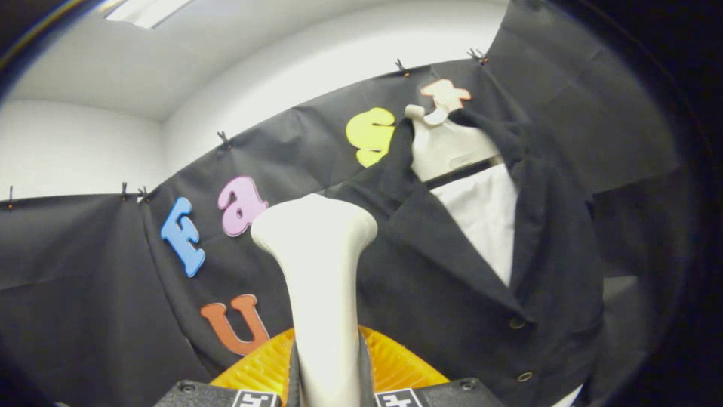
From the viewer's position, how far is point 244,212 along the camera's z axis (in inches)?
30.48

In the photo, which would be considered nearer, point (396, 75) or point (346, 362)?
point (346, 362)

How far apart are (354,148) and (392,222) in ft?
1.841

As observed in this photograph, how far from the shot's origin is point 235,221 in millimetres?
771

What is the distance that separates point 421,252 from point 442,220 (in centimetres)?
4.6

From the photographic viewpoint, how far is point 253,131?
2.696 feet

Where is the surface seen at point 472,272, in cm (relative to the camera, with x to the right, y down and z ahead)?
(12.3, 8.1, 23.4)

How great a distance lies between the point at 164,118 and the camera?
1209mm

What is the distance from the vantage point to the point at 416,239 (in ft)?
0.845

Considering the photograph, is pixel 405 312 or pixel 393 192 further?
pixel 393 192

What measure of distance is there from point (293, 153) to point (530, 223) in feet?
2.434

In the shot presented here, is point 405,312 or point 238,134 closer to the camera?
point 405,312

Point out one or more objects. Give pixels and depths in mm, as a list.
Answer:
- garment steamer [324,310]: 108 mm
- white shirt [484,220]: 279 mm
- white dress form [446,148]: 320 mm
- black jacket [446,272]: 249 mm

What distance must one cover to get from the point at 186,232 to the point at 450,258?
37.60 inches

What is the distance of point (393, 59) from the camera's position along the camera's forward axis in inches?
33.57

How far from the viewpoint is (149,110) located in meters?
1.065

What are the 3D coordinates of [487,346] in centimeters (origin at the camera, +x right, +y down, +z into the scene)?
(16.1, 18.8, 21.3)

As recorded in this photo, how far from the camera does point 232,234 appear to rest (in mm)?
764
